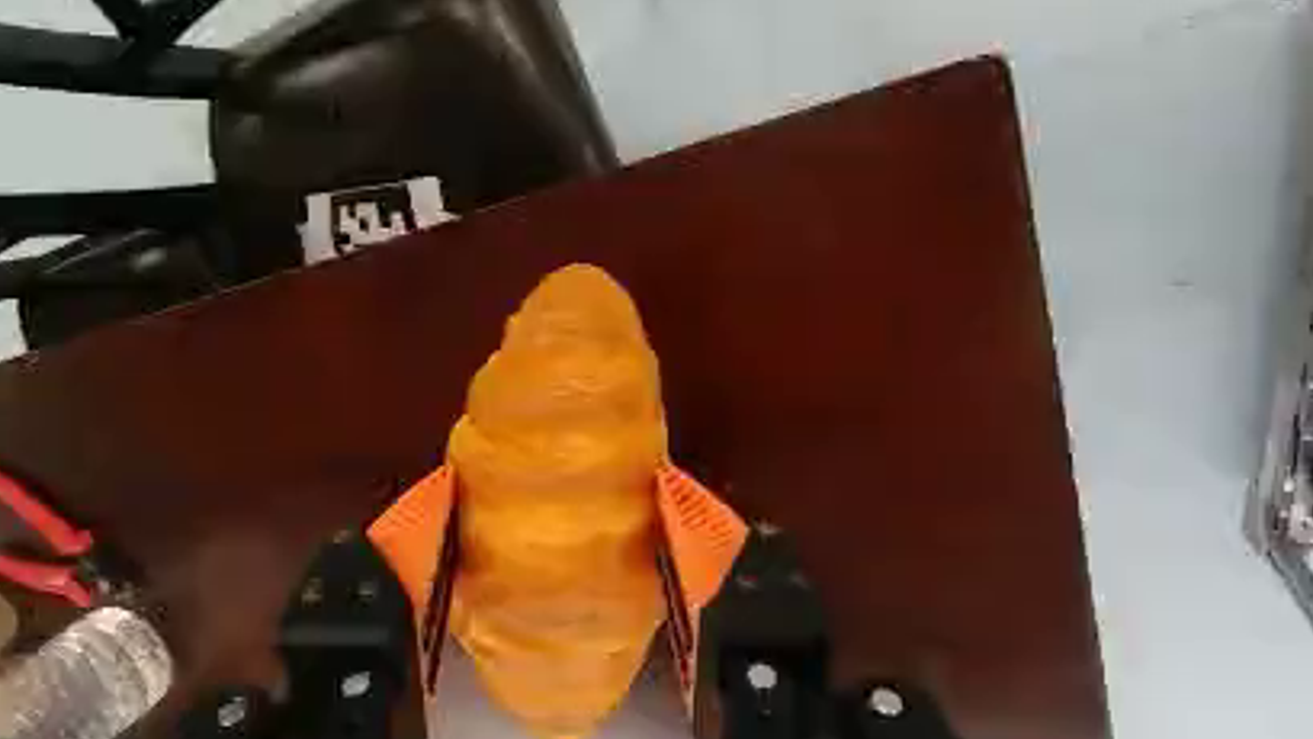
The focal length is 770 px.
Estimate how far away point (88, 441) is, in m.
0.391
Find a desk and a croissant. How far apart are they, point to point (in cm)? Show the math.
Desk: at (881, 316), depth ≈ 21.1 cm
Croissant: at (563, 422), depth ≈ 17.3 cm
Difference in the image plane ≈ 9.2 cm
Depth difference = 21.1 - 17.3 = 3.8 cm
Total distance = √(difference in the image plane² + depth difference²) = √(9.2² + 3.8²) = 10.0 cm
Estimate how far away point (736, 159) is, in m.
0.215
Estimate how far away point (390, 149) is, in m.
0.619
